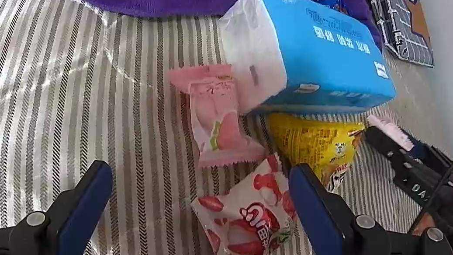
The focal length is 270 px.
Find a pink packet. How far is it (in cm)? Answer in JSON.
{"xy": [218, 137], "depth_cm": 14.9}
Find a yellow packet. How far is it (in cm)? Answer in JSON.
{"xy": [327, 147], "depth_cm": 15.6}
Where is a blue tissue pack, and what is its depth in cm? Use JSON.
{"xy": [298, 56], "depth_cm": 15.8}
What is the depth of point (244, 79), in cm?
18.5
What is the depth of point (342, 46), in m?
0.186
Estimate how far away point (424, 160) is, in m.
0.210
